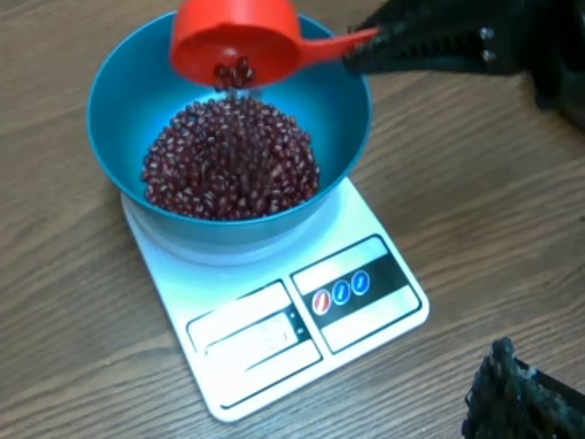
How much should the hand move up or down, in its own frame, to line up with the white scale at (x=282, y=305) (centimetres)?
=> down 13.5 centimeters
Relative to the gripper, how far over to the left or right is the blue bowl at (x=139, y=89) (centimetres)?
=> left 6.2 centimeters
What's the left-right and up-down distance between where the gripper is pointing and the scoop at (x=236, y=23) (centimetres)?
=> right 0.2 centimeters; up 3.8 centimeters
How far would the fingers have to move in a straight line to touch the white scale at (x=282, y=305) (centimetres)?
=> 23.6 centimeters
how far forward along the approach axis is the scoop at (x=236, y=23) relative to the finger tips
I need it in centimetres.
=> 16.4 centimeters
